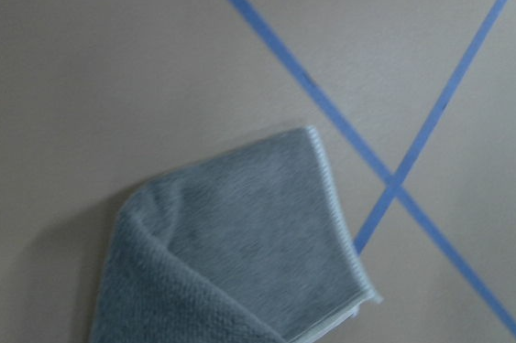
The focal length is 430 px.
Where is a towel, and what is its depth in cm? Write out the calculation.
Location: (234, 268)
Edge pixels: (94, 322), (347, 232)
Size in pixels = √((347 − 94)² + (322 − 232)²) = 269 px
True size ≈ 15.1 cm
Depth = focal length × true size / size in pixels = 430 × 15.1 / 269 = 24.1 cm
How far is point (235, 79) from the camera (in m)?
0.245
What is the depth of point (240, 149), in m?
0.239
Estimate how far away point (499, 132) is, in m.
0.357
